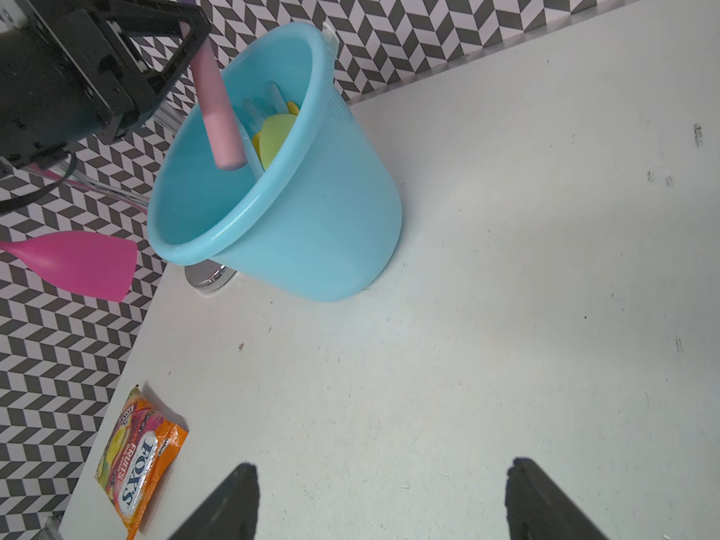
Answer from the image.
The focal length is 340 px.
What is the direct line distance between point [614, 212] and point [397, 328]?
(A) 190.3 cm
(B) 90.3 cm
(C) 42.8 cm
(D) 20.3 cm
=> D
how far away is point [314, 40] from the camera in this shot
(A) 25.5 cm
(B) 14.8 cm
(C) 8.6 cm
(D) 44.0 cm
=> A
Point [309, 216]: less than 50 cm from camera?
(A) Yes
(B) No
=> A
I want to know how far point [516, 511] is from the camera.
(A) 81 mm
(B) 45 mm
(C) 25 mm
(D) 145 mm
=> A
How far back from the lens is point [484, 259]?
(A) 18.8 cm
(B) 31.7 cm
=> B
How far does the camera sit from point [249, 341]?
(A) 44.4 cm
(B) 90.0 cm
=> A
